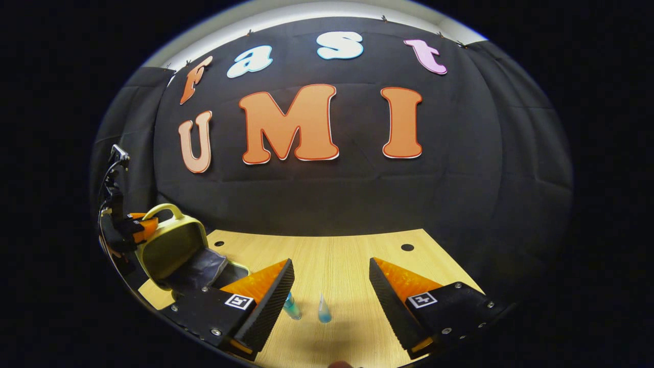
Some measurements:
Camera distance of the spot at (249, 177)? A rough figure will do. Say it as you would aloud.
Fifty-seven centimetres.
What depth would a depth sensor at the camera report for the spot at (286, 188)? A rough figure will do. Say it as you would aloud.
Fifty-nine centimetres.
Need depth of the spot at (443, 138) from the camera. A rough figure will do. Say it as you would aloud.
Forty-seven centimetres.
Which object has the greater depth, the spot at (403, 219) or the spot at (238, 113)?
The spot at (403, 219).
